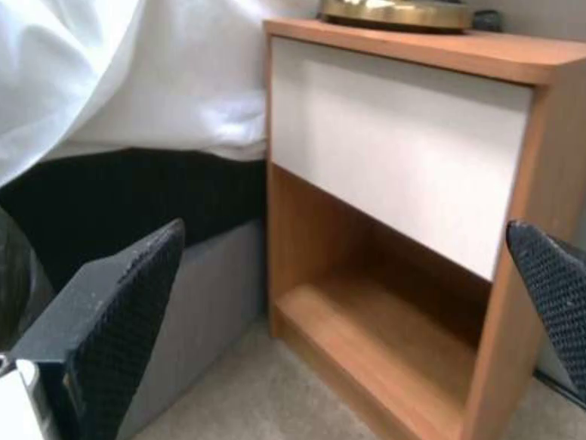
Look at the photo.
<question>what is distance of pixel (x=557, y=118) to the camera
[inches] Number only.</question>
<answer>12.9</answer>
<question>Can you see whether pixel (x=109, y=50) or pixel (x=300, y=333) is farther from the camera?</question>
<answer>pixel (x=300, y=333)</answer>
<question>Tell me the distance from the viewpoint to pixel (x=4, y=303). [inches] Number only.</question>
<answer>9.4</answer>
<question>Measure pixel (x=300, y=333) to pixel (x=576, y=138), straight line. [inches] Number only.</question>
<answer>18.1</answer>
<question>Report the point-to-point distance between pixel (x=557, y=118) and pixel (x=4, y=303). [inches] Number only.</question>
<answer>17.8</answer>
